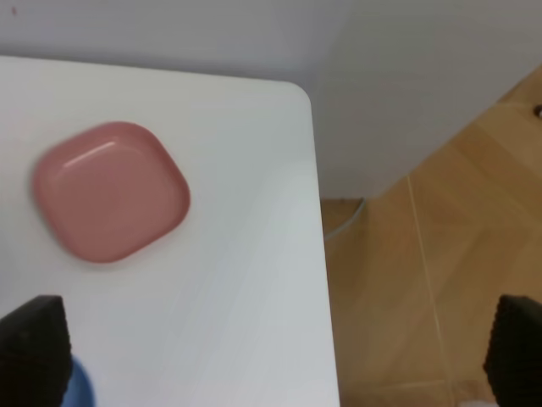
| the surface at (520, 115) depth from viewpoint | 65.4 inches |
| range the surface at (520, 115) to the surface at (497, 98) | 36.9 inches |
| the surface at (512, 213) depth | 59.4 inches |
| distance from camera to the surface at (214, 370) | 19.1 inches |
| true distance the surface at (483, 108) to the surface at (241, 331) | 23.3 inches |
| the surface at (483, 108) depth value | 33.9 inches |
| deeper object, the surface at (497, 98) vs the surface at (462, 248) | the surface at (462, 248) |
